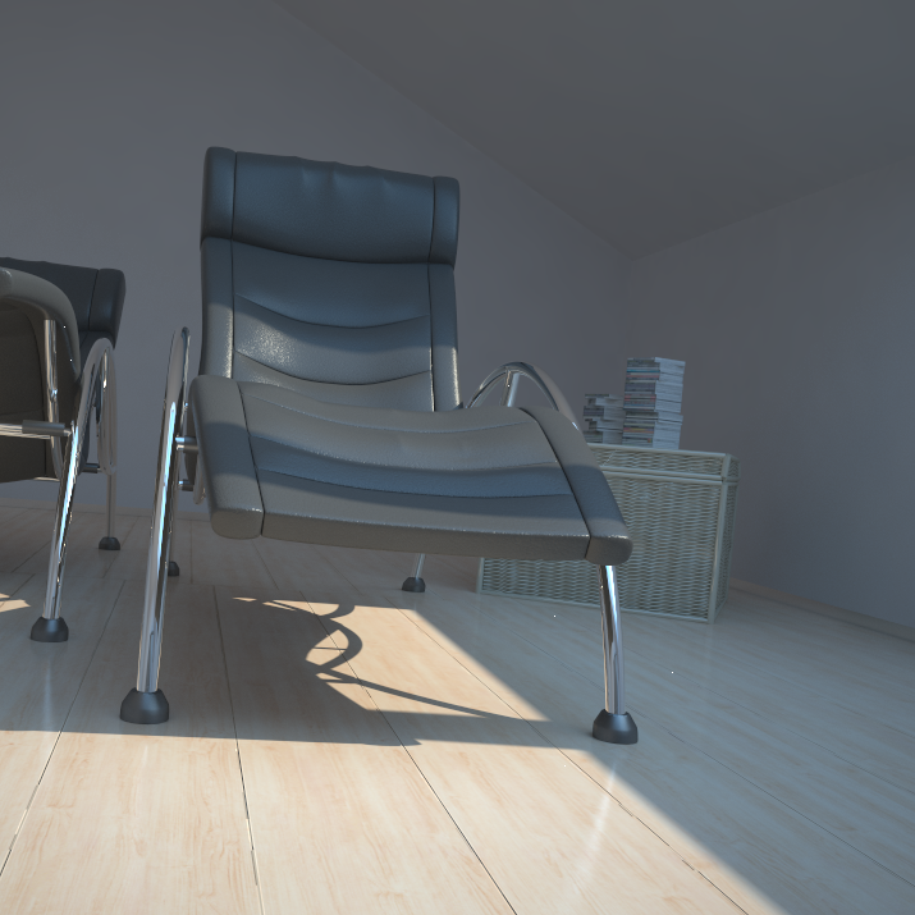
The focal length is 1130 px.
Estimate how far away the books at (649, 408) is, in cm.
368.2
